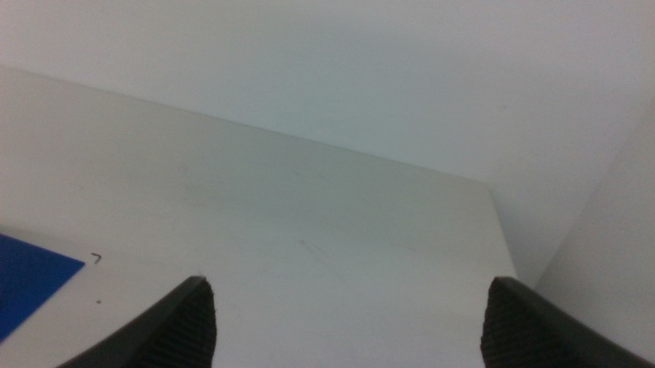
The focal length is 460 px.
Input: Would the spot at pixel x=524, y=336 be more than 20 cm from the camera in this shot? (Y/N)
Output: N
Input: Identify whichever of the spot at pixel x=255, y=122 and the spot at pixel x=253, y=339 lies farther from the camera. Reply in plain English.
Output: Of the spot at pixel x=255, y=122 and the spot at pixel x=253, y=339, the one farther from the camera is the spot at pixel x=255, y=122.
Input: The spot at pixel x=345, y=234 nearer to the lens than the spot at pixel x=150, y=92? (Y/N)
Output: Y
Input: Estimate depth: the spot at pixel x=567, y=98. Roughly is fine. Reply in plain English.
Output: Judging by eye, the spot at pixel x=567, y=98 is 59 cm from the camera.
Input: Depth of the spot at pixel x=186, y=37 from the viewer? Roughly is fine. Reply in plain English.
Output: Seen from the camera, the spot at pixel x=186, y=37 lies at a depth of 59 cm.
